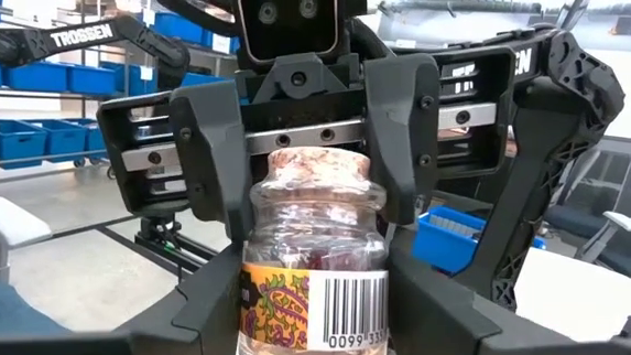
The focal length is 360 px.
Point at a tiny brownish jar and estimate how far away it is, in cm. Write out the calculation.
Position in the image: (314, 331)
Edges: (242, 268), (384, 271)
Apparent size = √((384 - 242)² + (271 - 268)²) = 142 px
Actual size ≈ 3.5 cm
Distance from the camera = focal length · actual size / apparent size = 360 · 3.5 / 142 = 8.9 cm
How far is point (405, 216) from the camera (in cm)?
9.5
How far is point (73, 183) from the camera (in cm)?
333.2
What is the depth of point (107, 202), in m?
3.015
